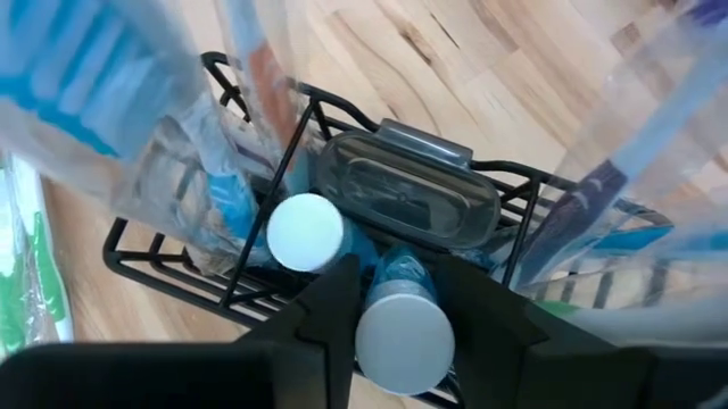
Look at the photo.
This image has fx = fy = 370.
How far do you have to raise or lower the gripper, in its own frame, to point straight at the white cap at column 307, row 220?

up by 1.7 centimetres

Relative to where the hand is now, is the white cap at column 307, row 220 left or right?

left

Say the depth of the white cap at column 307, row 220.

approximately 9.8 centimetres

